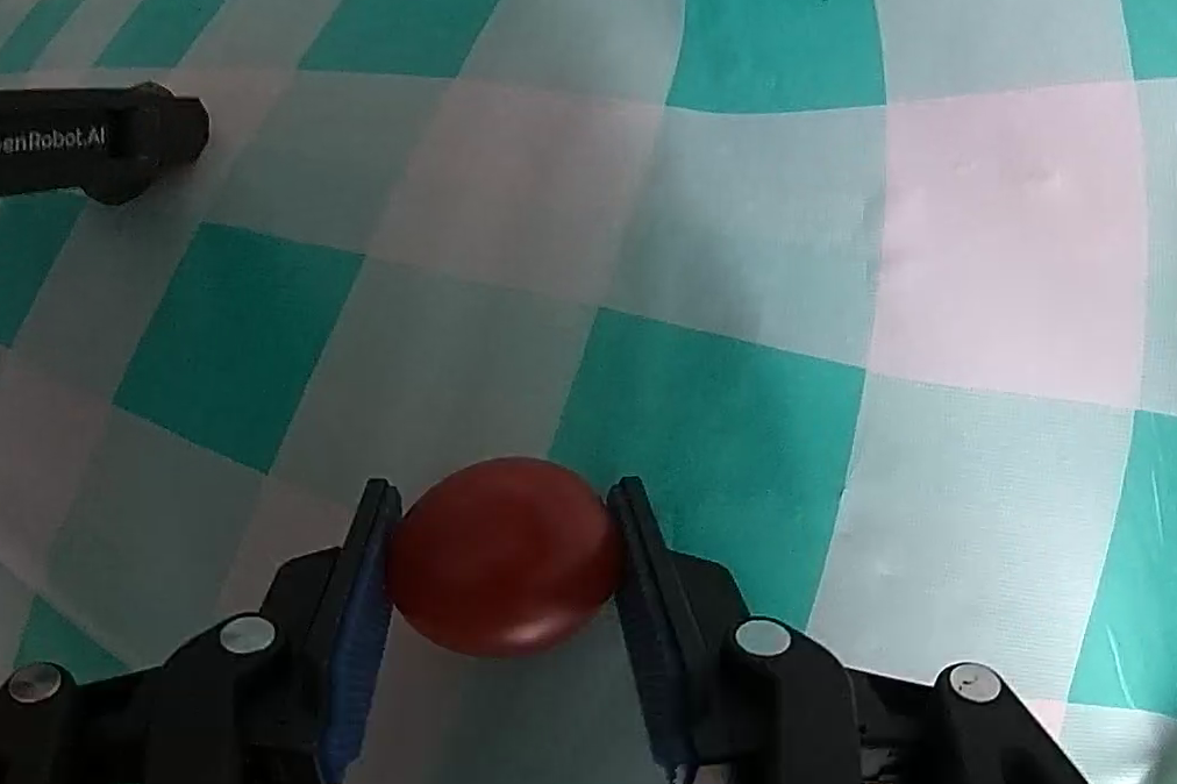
**Does the width of the red tomato exceed 1 cm? Reply YES or NO.**
YES.

**Tell me the distance between the camera and the red tomato. Use cm.**
9.6 cm.

